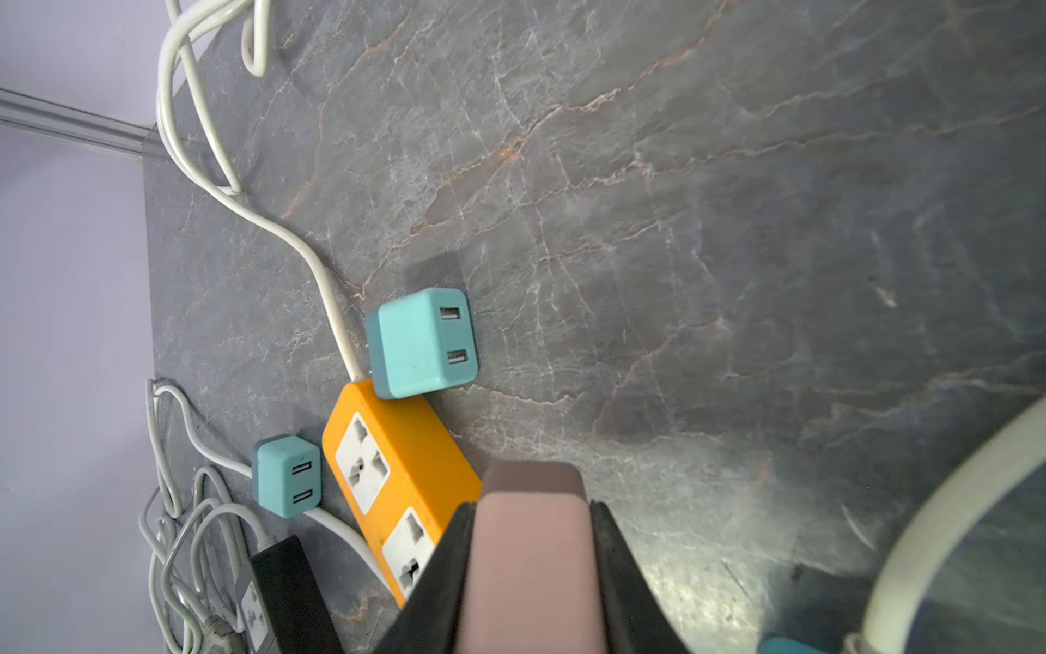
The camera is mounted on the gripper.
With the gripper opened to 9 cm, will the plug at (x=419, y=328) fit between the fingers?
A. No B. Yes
B. Yes
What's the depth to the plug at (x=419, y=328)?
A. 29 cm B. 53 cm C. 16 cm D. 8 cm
C. 16 cm
